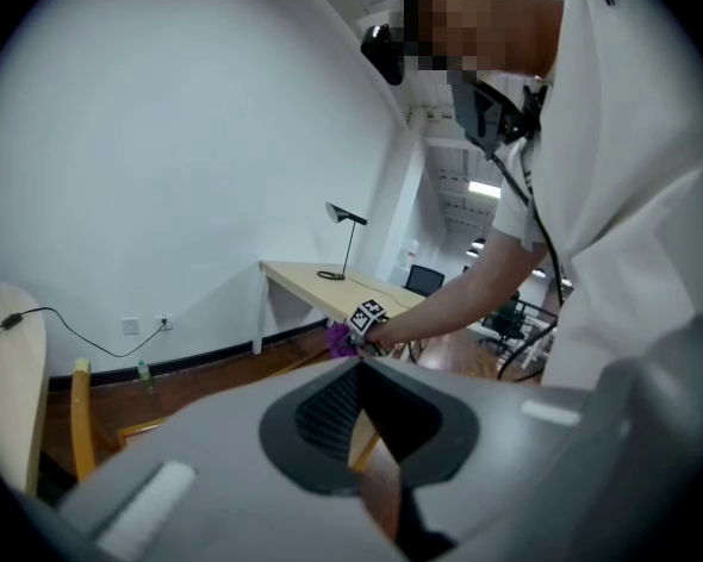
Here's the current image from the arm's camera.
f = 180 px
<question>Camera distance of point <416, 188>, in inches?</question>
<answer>83 in</answer>
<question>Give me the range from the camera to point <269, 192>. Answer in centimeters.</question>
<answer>94 cm</answer>
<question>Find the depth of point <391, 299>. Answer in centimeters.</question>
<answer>110 cm</answer>
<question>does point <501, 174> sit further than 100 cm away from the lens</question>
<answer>yep</answer>
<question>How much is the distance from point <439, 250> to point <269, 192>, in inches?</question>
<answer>201 in</answer>
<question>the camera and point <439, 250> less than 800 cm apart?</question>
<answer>yep</answer>
